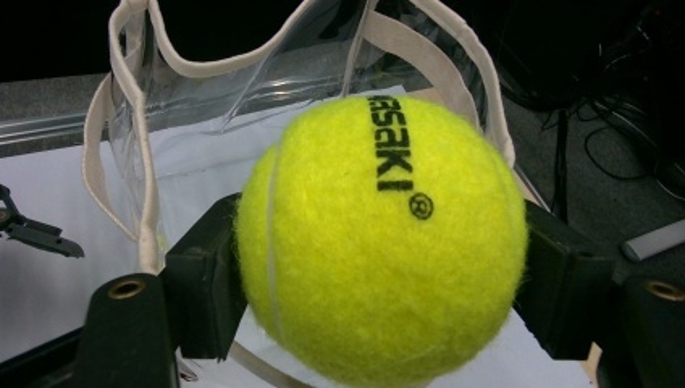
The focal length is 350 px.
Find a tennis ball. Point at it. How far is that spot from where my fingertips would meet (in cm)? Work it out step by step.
Where the fingertips would meet: pixel (369, 214), depth ≈ 11.2 cm
Tennis ball: pixel (382, 230), depth ≈ 6.0 cm
Ahead = object depth − fingertip depth = 6.0 − 11.2 = -5.2 cm
Right of the fingertips ≈ -0.2 cm
Down from the fingertips ≈ 0.0 cm
Straight-line distance = √(ahead² + right² + down²) = √((-5.2)² + (-0.2)² + 0.0²) = 5.2 cm
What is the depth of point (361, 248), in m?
0.060
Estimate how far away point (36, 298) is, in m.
0.299
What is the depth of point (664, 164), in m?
1.418
